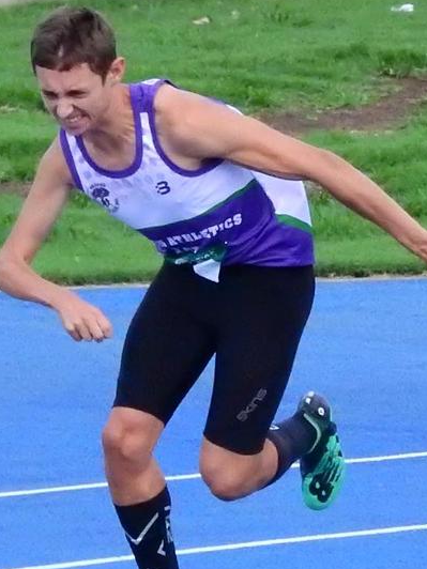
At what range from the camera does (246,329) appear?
39.2 feet

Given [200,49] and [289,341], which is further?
[200,49]

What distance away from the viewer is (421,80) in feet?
137

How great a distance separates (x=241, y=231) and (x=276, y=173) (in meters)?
0.61

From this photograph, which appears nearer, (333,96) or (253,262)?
(253,262)

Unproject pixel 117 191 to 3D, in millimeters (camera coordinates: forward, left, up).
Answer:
(11436, 267, 256)

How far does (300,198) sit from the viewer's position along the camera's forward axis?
1225 cm

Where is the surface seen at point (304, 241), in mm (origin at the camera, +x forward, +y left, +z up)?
(12182, -268, 128)

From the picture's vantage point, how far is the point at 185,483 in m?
16.6

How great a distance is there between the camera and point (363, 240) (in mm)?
29961

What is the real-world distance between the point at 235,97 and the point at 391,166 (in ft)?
14.6

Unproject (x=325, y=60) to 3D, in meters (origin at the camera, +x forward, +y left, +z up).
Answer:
(42.07, -1.15, 2.28)

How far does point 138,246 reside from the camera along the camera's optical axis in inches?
1154

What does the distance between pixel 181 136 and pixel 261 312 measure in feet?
2.81

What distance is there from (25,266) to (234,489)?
1074mm

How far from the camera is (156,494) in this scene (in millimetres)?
11897

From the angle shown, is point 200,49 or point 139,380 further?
point 200,49

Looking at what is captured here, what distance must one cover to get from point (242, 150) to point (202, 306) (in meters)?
0.86

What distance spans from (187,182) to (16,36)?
103 feet

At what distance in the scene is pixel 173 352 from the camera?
12.0m

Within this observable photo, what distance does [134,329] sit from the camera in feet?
40.0
